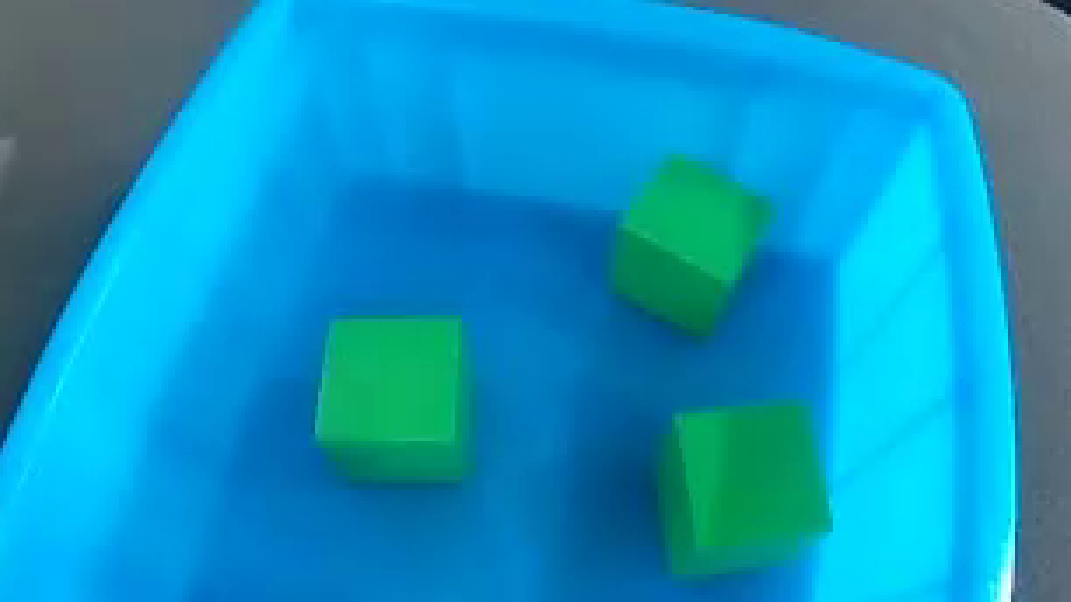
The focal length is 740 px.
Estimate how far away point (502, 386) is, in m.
0.185
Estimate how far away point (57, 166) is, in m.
0.244
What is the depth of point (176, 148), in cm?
14.6
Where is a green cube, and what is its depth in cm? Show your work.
Pixel: (397, 383)
Endpoints: (320, 400), (467, 400)
Span in pixels = 467 − 320 = 147 px
Physical span ≈ 3.1 cm
Depth = focal length × physical span ÷ span in pixels = 740 × 3.1 ÷ 147 = 15.6 cm
